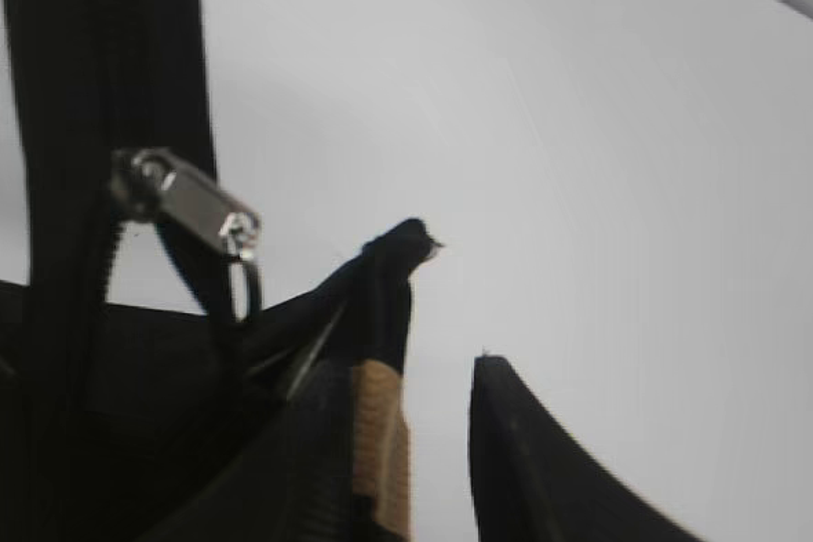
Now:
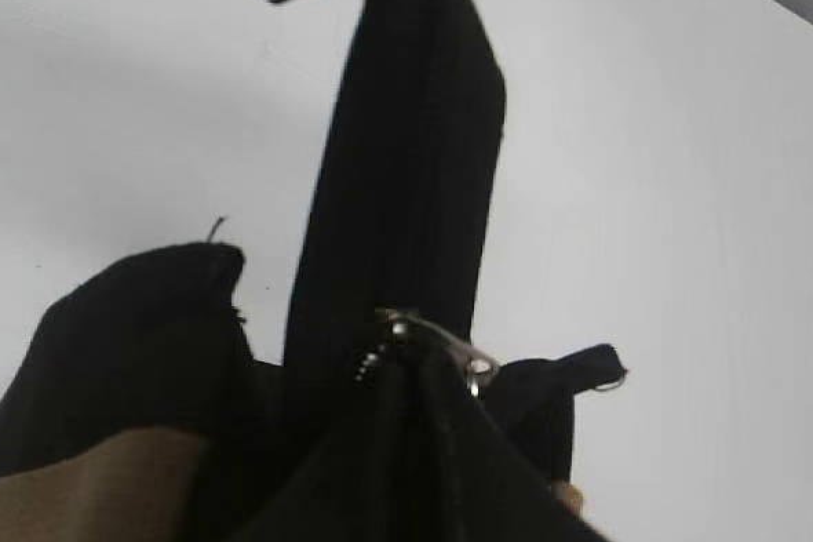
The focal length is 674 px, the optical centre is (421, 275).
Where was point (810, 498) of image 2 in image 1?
[704, 404]
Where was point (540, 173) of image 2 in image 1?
[419, 108]
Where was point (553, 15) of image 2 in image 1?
out of view
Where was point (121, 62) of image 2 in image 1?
out of view
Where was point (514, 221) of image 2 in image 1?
[394, 157]
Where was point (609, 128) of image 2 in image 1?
[489, 63]
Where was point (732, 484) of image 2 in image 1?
[626, 396]
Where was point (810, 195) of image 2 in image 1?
[693, 121]
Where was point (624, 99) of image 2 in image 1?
[503, 34]
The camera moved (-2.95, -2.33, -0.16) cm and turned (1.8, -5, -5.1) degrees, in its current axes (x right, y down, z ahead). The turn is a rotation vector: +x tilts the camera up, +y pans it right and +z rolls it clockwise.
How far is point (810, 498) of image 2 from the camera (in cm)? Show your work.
In image 1: (704, 404)
Lens distortion: small
Corrected for the turn = (704, 404) rotated by (-1.8, 5, 5.1) degrees = (764, 461)
Shift in x = 764 - 810 = -46 px
Pixels from centre = 764 - 421 = 343 px
Depth = (focal length * move right - pixels from centre * move ahead) / shift = (674 * (-2.95) - 343 * (-0.16)) / (-46) = (-1988.3 - (-54.88)) / (-46) = -1933.42 / (-46) = 42.0 cm
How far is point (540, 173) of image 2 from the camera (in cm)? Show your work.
In image 1: (419, 108)
Lens distortion: small
Corrected for the turn = (419, 108) rotated by (-1.8, 5, 5.1) degrees = (492, 133)
Shift in x = 492 - 540 = -48 px
Pixels from centre = 492 - 421 = 71 px
Depth = (focal length * move right - pixels from centre * move ahead) / shift = (674 * (-2.95) - 71 * (-0.16)) / (-48) = (-1988.3 - (-11.36)) / (-48) = -1976.94 / (-48) = 41.2 cm
